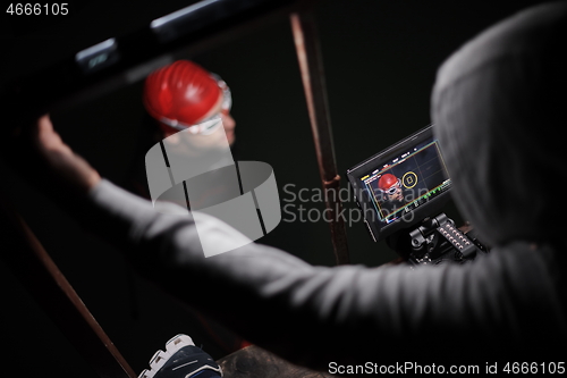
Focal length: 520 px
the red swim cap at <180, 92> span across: 16 cm.
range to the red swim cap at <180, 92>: 134 cm.
